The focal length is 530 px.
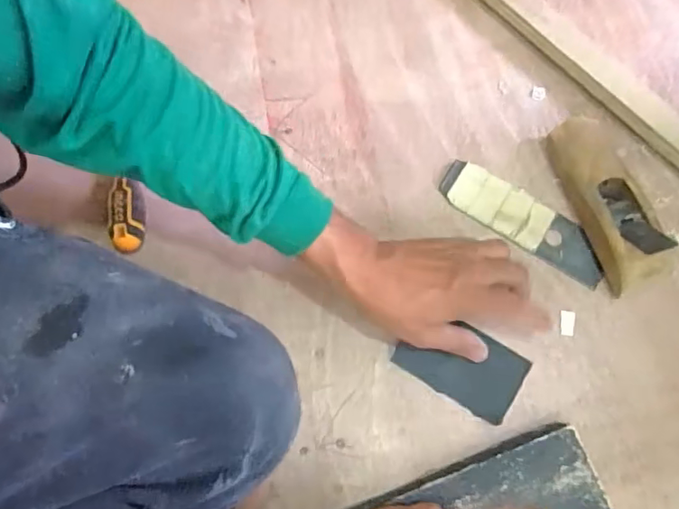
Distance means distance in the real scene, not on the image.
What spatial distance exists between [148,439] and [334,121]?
0.35m

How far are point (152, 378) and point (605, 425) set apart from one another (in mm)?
386

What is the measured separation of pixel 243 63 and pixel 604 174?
0.38 m

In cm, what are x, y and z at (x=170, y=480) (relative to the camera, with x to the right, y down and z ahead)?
(-11.0, 14.7, 34.8)

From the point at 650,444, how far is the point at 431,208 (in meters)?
0.29

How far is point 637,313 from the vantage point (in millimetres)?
491

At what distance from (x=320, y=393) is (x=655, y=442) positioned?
300 millimetres

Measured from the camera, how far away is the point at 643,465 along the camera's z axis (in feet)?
1.51

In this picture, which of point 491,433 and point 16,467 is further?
point 491,433

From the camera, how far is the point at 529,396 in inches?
18.84

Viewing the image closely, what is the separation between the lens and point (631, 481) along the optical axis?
0.46m

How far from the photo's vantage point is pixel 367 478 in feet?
1.53

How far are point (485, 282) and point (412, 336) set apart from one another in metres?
0.07

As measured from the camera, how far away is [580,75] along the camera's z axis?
0.54 m

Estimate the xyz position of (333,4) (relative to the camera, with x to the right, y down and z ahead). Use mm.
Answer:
(-6, -271, 577)

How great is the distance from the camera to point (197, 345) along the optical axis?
368 mm

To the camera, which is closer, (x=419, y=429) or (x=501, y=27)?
(x=419, y=429)

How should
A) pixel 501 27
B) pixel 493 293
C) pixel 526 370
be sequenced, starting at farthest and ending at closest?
pixel 501 27 → pixel 526 370 → pixel 493 293

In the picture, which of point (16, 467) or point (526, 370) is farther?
point (526, 370)

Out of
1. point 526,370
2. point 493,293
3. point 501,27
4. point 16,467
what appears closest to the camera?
point 16,467

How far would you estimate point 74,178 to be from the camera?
527mm

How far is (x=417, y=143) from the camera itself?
53.7 centimetres

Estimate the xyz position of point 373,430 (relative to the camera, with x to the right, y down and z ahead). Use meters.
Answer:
(0.030, 0.157, 0.476)
